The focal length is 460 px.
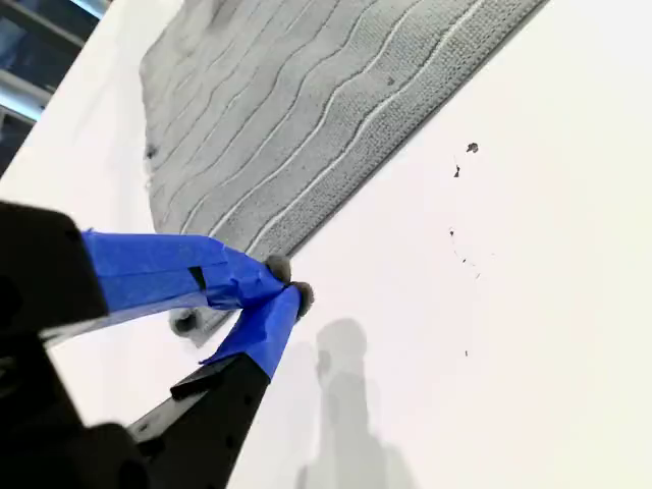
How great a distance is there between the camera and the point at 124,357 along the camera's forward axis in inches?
10.06

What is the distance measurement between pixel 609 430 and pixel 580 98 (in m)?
0.085

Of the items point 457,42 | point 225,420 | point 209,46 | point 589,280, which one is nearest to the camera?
point 225,420

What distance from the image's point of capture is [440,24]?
16.9 cm

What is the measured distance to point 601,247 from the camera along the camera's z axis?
0.363 feet

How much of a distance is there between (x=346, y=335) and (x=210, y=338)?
0.268ft

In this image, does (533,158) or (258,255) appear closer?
(533,158)

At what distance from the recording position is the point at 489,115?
0.145m

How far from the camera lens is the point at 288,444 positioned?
157 mm

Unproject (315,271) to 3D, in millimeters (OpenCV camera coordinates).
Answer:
(-6, 11, 176)

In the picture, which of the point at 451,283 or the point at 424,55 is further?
the point at 424,55

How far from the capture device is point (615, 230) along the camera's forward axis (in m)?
0.110

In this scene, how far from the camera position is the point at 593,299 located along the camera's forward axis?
108 mm

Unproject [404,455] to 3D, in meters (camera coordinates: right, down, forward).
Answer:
(0.021, 0.058, 0.127)

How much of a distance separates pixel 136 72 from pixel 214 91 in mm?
206

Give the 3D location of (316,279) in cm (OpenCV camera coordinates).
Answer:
(-0.5, 1.4, 17.4)

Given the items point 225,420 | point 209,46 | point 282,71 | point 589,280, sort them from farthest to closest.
point 209,46 → point 282,71 → point 589,280 → point 225,420

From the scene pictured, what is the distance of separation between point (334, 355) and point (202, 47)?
11.09 inches

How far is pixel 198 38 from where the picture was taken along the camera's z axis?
35.9cm

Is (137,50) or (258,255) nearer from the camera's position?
(258,255)

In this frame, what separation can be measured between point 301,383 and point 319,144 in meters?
0.098

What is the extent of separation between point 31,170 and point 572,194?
29.41 inches

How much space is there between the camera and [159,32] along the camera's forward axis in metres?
0.446
